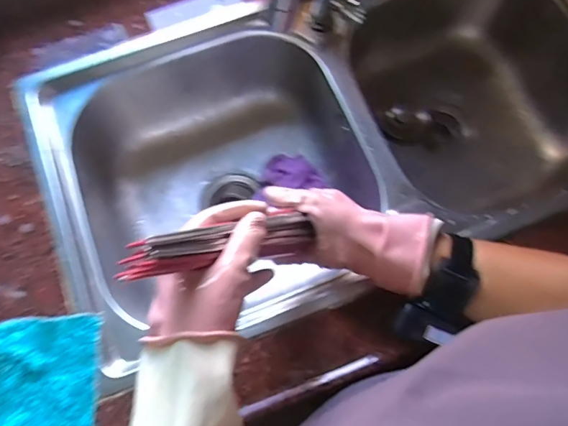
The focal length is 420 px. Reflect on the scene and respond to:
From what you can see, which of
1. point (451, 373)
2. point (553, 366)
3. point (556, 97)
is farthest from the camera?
point (556, 97)

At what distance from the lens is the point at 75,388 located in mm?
420

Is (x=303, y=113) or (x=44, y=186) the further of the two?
(x=303, y=113)

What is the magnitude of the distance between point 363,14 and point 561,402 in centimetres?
44.6

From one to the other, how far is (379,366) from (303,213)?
0.569 ft

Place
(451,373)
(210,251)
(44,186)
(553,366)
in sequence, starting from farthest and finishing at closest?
(44,186), (210,251), (451,373), (553,366)

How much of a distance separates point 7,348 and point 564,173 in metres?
0.684

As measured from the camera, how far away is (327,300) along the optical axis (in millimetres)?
457

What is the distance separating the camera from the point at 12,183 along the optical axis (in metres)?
0.484

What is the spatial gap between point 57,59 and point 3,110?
9.2 cm

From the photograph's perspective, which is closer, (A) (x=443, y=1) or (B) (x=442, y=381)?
(B) (x=442, y=381)

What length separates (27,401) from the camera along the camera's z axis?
413mm

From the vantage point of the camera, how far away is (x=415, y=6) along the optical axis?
0.657 meters

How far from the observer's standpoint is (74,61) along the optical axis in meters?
0.522

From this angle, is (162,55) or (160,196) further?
(160,196)

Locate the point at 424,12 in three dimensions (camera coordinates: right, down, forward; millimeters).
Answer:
(215, -309, 659)

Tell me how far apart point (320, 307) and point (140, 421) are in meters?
0.233

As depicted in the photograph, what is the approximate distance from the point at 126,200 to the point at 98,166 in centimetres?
6.8

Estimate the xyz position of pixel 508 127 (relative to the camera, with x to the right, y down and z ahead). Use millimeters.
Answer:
(338, -129, 653)

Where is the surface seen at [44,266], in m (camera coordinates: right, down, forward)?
(-0.265, 0.059, 0.457)

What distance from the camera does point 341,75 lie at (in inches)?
21.60

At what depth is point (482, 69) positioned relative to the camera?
67.8cm

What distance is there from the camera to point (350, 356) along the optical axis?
44.5 centimetres
